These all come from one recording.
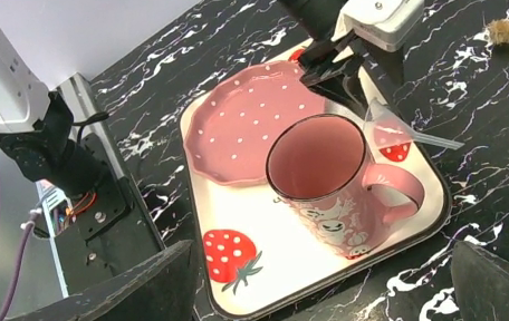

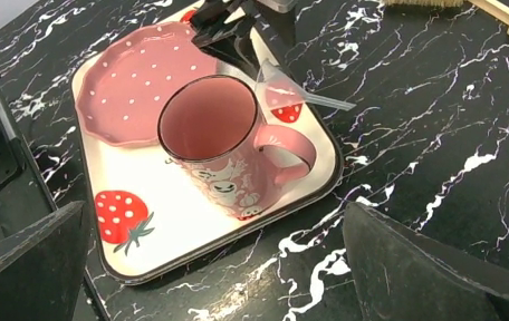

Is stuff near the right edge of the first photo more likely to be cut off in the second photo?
no
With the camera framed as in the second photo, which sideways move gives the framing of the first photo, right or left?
left
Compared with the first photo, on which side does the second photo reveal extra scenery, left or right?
right
